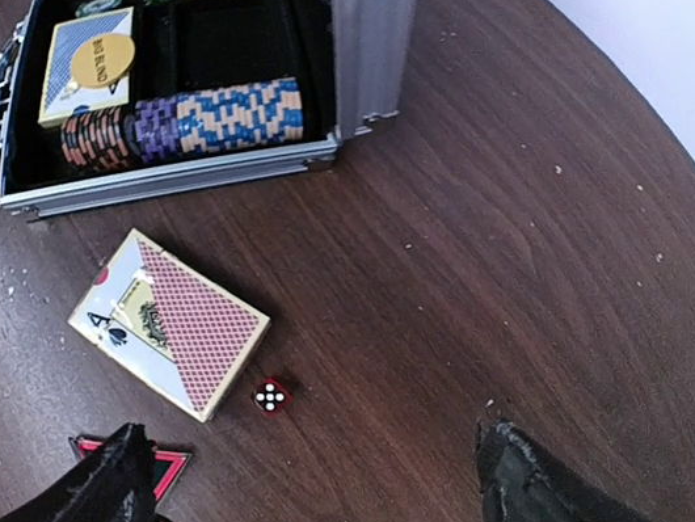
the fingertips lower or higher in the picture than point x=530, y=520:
higher
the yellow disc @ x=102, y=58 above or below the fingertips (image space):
above
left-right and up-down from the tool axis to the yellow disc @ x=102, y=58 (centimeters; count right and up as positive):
-13.9, 7.6
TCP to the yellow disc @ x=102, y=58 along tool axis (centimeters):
21.7
